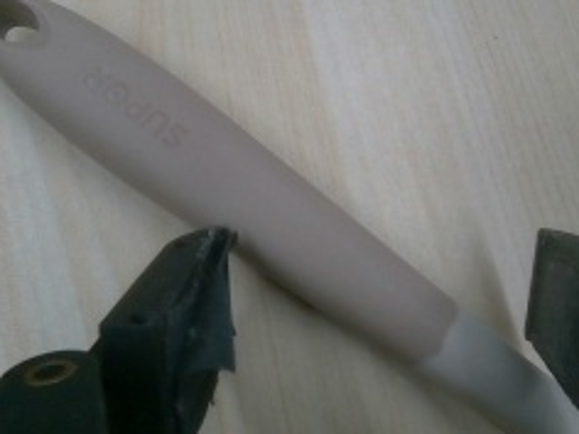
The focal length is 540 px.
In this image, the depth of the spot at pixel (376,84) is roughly 5.0 inches.
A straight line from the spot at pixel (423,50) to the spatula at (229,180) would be 2.4 inches long.
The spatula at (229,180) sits 4.1 inches from the camera.
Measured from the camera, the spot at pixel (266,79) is 5.0 inches away.
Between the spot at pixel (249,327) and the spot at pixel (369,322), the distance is 1.0 inches.
